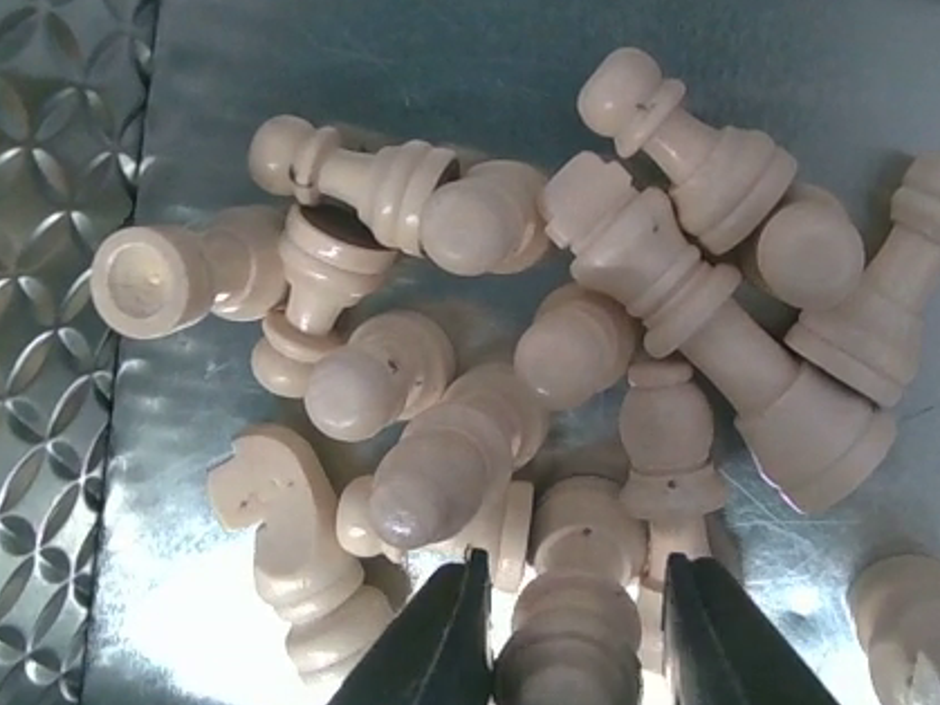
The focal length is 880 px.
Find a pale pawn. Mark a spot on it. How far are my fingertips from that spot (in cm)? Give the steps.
Where the fingertips would meet: at (579, 607), depth ≈ 9.6 cm
Pale pawn: at (730, 174), depth ≈ 10.7 cm
Forward = object depth - fingertip depth = 10.7 - 9.6 = 1.1 cm
Right of the fingertips ≈ 1.9 cm
Down from the fingertips ≈ -4.9 cm
Total distance = √(forward² + right² + down²) = √(1.1² + 1.9² + (-4.9)²) = 5.4 cm
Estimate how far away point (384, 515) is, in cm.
9.4
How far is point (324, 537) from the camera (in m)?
0.12
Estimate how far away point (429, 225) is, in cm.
10.8
